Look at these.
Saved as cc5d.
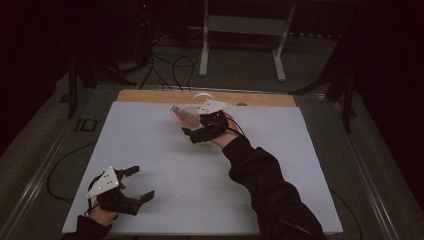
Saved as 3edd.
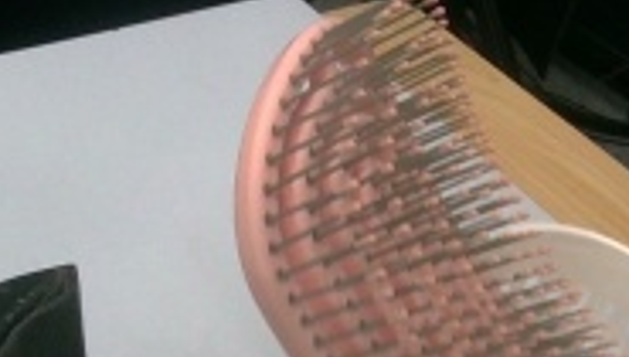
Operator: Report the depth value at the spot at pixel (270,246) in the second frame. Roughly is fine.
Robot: 12 cm
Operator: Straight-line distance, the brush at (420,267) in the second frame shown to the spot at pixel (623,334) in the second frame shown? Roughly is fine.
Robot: 11 cm
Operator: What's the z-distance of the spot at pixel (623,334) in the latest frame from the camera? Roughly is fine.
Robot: 21 cm
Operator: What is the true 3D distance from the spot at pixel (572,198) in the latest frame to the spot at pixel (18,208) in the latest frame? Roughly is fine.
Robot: 29 cm
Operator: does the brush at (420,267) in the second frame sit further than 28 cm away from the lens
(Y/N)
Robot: N
